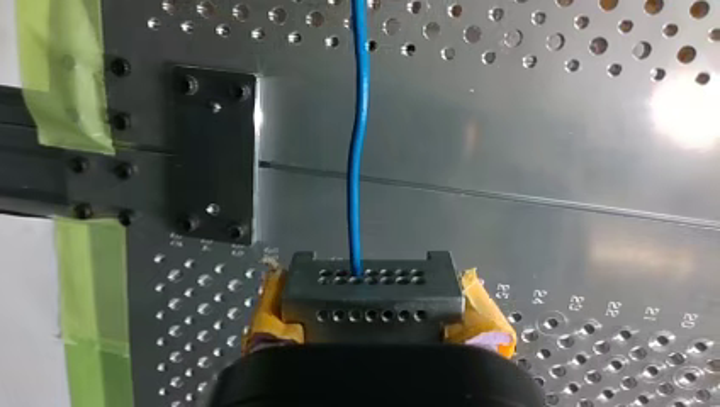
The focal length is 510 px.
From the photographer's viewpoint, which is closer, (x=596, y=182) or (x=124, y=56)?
(x=596, y=182)

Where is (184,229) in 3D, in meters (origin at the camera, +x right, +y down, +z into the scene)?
(-0.106, 0.007, 0.305)

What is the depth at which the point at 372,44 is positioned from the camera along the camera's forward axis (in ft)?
0.872

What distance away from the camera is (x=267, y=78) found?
27.8cm

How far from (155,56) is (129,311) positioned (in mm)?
166

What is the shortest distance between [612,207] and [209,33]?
232 mm

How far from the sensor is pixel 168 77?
28.7 cm

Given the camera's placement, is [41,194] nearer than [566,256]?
No

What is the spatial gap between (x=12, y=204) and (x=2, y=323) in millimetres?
94

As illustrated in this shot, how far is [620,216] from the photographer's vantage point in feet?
0.880

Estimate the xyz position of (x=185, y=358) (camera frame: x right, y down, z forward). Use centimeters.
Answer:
(-11.9, 9.5, 34.5)

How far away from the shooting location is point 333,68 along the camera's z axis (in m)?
0.270

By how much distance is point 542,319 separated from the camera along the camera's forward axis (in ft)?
0.962

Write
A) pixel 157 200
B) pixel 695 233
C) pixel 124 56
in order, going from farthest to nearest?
pixel 157 200 → pixel 124 56 → pixel 695 233

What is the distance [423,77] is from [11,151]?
26.1 centimetres

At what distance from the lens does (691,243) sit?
266 mm

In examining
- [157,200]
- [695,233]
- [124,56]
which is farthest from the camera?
[157,200]

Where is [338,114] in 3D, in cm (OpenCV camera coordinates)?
(-1.3, -5.6, 27.7)

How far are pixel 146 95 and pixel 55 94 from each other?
55mm

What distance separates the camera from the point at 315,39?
10.52 inches

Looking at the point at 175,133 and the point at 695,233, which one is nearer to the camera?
the point at 695,233

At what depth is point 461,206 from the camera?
0.281 metres

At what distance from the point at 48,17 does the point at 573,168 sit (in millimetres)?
297
